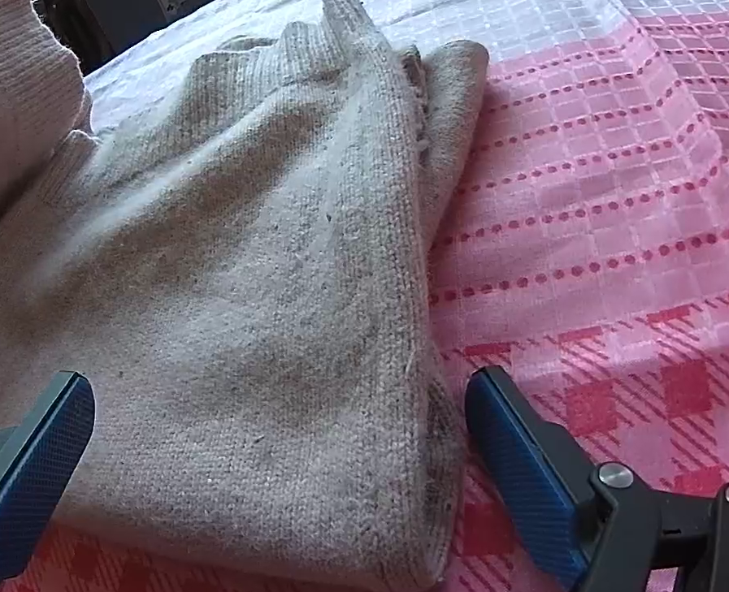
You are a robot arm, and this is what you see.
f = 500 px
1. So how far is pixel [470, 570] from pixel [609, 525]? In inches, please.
Close to 1.7in.
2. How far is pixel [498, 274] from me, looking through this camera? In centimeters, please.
14.0cm.
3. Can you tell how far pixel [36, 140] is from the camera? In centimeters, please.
21.0cm, roughly.
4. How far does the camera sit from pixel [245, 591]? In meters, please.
Estimated at 0.112m.
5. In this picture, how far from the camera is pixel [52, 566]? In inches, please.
That's 5.3in.
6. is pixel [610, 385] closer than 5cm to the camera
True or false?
False.
